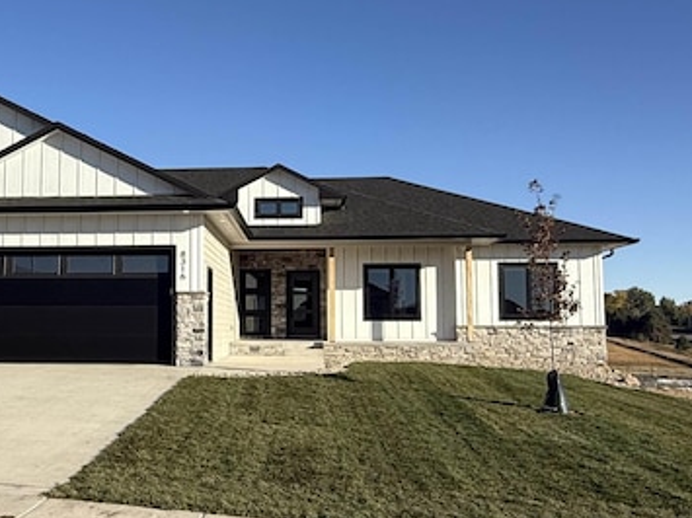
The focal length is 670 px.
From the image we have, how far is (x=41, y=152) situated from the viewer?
14.4 metres

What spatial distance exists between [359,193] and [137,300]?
1137 cm

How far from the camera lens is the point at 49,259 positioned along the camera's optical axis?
14.3 metres

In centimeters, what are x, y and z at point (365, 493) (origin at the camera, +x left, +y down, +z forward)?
(-15, 212, 617)

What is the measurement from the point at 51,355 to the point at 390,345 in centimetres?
955

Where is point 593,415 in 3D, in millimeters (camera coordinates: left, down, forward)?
(-3851, 2503, 11478)

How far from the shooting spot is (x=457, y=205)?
932 inches

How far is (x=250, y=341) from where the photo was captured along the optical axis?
19232 mm

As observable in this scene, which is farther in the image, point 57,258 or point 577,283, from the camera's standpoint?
point 577,283

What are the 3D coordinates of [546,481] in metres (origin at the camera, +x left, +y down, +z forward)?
(-1.97, 2.25, 7.18)

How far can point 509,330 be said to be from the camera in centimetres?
2099

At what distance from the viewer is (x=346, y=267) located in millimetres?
20841

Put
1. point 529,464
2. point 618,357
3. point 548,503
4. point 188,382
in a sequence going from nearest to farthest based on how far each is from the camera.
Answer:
point 548,503
point 529,464
point 188,382
point 618,357

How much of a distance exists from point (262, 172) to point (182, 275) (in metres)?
8.08

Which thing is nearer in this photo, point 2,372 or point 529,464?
point 529,464

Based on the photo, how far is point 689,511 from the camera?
6.53 m

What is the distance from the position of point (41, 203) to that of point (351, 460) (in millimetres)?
9839

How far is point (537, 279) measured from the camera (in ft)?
43.2

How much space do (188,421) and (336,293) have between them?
12.1 metres

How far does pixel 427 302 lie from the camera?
20.9 metres

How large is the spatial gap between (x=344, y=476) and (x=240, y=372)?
7.22 metres

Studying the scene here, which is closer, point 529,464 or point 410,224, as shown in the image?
point 529,464

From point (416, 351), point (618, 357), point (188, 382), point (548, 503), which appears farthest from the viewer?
point (618, 357)
